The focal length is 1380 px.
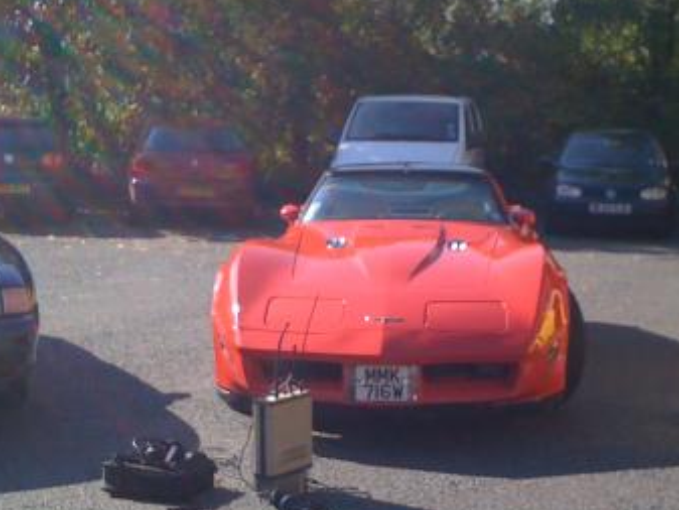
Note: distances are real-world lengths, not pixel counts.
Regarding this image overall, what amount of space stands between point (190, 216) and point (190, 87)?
2557mm

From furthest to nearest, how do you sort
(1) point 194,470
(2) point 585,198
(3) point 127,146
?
1. (3) point 127,146
2. (2) point 585,198
3. (1) point 194,470

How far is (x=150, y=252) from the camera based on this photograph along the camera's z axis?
1510 centimetres

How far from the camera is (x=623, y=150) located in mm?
17436

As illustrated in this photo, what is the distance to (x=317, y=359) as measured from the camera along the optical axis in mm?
6532

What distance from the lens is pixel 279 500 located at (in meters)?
5.51

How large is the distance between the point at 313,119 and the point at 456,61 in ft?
8.76

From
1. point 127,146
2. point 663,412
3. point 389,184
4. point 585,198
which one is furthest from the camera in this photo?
point 127,146

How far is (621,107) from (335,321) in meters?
16.7

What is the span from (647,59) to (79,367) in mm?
16379

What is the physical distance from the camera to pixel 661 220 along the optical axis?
54.9ft

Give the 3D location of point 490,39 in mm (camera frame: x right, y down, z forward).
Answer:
(2501, -3568, 22724)

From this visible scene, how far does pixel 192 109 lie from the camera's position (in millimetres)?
20928

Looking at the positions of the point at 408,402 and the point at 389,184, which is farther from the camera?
the point at 389,184

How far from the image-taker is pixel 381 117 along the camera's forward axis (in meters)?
17.0

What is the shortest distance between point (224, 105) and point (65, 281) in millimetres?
8813

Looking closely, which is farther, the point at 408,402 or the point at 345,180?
the point at 345,180

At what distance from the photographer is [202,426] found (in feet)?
23.2

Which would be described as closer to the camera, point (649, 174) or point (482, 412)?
point (482, 412)

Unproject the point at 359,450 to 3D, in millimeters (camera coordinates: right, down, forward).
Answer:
(96, 927, 6514)

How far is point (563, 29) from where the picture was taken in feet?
74.1

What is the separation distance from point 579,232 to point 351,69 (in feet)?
19.7

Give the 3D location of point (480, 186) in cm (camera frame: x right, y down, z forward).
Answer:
(89, -43, 867)
